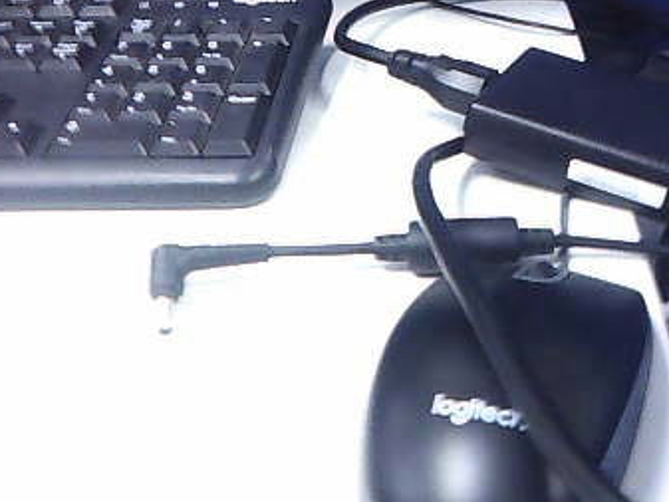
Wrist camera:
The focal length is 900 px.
(1) What distance is the point at (538, 483) from the camera at, in centimeters? Reply in plain English.
Solution: The point at (538, 483) has a depth from the camera of 17.4 cm.
(2) What distance is the power adapter at (664, 151) from the camera at, in centimeters? Reply in plain English.
Solution: The power adapter at (664, 151) has a depth from the camera of 29.1 cm.
(3) What distance is the point at (362, 346) from the camera at, in centimeters? Reply in plain English.
Solution: The point at (362, 346) has a depth from the camera of 25.6 cm.
(4) What distance is the point at (114, 455) from the camera at, in centimeters? Reply in plain English.
Solution: The point at (114, 455) has a depth from the camera of 23.6 cm.
(5) What distance is the point at (380, 16) from the camera at, in centimeters? Reply in plain English.
Solution: The point at (380, 16) has a depth from the camera of 47.1 cm.
